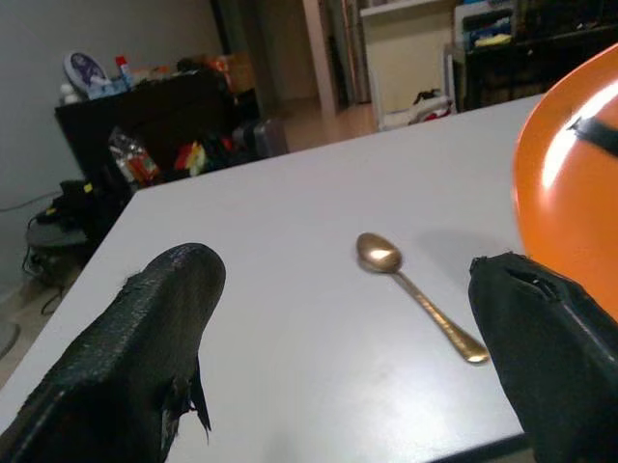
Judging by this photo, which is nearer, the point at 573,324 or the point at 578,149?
the point at 573,324

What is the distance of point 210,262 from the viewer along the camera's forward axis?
97 millimetres

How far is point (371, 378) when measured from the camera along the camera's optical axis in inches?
10.67

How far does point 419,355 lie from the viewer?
279 millimetres

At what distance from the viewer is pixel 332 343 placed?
308mm

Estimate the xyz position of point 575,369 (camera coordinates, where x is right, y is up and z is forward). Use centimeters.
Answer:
(4.4, -2.3, 6.3)

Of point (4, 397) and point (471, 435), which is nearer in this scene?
point (471, 435)

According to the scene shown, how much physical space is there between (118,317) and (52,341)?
0.40 metres

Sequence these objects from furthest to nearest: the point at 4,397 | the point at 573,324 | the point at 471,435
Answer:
the point at 4,397 → the point at 471,435 → the point at 573,324

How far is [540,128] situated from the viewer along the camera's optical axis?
0.26 meters

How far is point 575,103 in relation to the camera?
25.4 centimetres

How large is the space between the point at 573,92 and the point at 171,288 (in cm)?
28.7

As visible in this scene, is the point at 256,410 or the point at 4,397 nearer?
the point at 256,410

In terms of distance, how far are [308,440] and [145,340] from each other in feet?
0.69

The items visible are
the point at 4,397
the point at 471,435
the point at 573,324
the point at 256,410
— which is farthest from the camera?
the point at 4,397

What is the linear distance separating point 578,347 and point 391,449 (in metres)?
0.19

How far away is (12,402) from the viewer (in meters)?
0.32

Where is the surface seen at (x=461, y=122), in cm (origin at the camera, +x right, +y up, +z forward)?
(31.6, 23.0, 80.8)

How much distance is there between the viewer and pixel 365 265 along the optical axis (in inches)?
15.29

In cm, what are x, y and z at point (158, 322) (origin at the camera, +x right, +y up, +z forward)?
(-2.7, -1.6, 6.9)

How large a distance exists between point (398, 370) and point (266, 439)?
0.10 m

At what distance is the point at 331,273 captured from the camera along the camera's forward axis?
392mm
